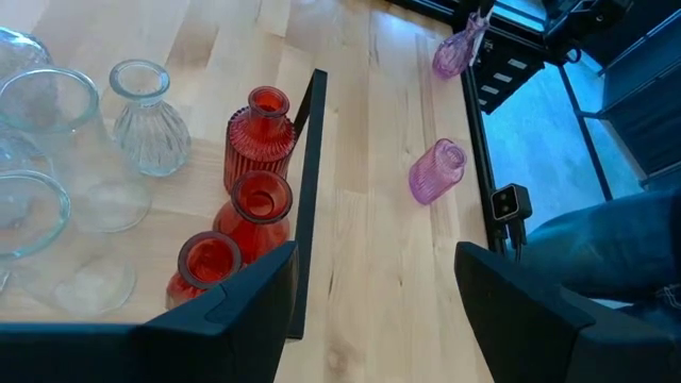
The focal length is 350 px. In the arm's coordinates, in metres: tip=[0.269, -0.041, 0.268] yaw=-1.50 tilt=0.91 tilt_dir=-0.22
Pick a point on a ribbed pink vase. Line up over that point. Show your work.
Ribbed pink vase: pixel (436, 171)
Spot straight below the gripper: (258, 343)
Gap right in the picture ≈ 0.190 m
Gap up in the picture ≈ 0.200 m
Picture right, in the arm's axes = (cos(yaw), sin(yaw)) = (cos(-1.50), sin(-1.50)) = (0.071, -0.997)
Picture up, in the arm's axes = (-sin(yaw), cos(yaw)) = (0.997, 0.071)
Move = gap right × picture right + gap up × picture up = 0.190 × (0.071, -0.997) + 0.200 × (0.997, 0.071) = (0.213, -0.175) m
Goal = tip + move = (0.269, -0.041) + (0.213, -0.175) = (0.482, -0.216) m
Length of the move = √(0.213² + (-0.175)²) = 0.276 m
Lined up before moving (within 0.02 m)? 0.276 ≥ 0.02, so no
